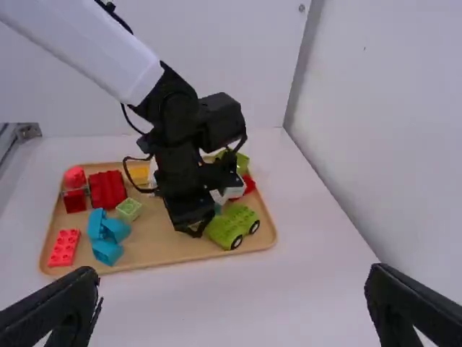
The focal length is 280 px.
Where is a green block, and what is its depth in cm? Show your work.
Position in the image: (128, 209)
Endpoints: (122, 202), (136, 218)
Size in pixels = √((136 - 122)² + (218 - 202)²) = 21 px
Real size ≈ 3.9 cm
Distance = focal length × real size / size in pixels = 280 × 3.9 / 21 = 52.0 cm
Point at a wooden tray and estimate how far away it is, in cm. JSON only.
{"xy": [153, 245], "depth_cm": 47.1}
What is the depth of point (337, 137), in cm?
63.2
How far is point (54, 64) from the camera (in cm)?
59.1
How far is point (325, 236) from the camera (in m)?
0.529
